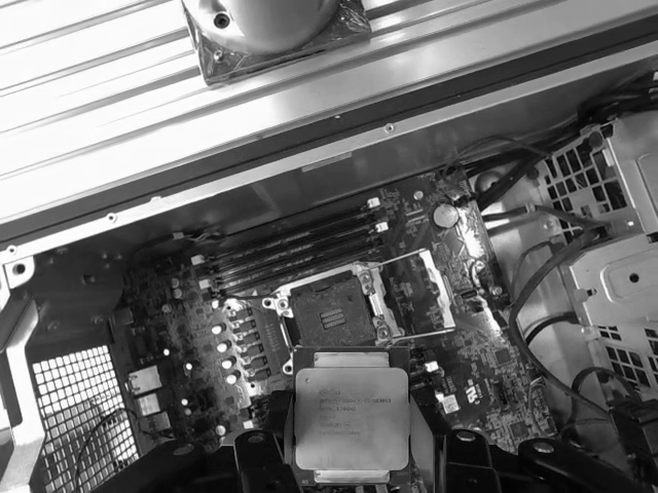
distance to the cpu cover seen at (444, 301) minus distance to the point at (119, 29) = -3.8 in
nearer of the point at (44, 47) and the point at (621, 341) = the point at (621, 341)
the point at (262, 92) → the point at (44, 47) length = 8.2 in
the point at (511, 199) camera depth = 13.9 in
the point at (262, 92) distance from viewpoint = 14.6 in
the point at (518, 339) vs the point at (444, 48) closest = the point at (518, 339)
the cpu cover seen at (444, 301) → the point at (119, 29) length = 15.0 in
